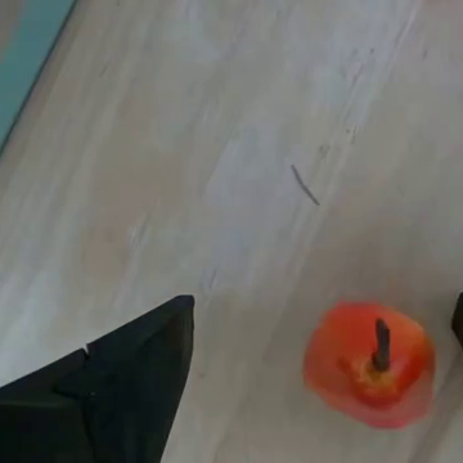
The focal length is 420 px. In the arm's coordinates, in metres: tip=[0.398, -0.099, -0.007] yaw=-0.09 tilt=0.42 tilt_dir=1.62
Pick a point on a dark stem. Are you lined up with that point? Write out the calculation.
Dark stem: at (382, 332)
Spot straight below the gripper: (326, 308)
Error right in the picture ≈ 0.012 m
Error up in the picture ≈ -0.003 m
Picture right, in the arm's axes = (cos(yaw), sin(yaw)) = (cos(-0.09), sin(-0.09)) = (0.996, -0.090)
Picture up, in the arm's axes = (-sin(yaw), cos(yaw)) = (0.090, 0.996)
Move = error right × picture right + error up × picture up = 0.012 × (0.996, -0.090) + (-0.003) × (0.090, 0.996) = (0.012, -0.004) m
Goal = tip + move = (0.398, -0.099) + (0.012, -0.004) = (0.410, -0.103) m
Distance to move = √(0.012² + (-0.004)²) = 0.013 m
Lined up (within 0.02 m)? 0.013 < 0.02, so yes
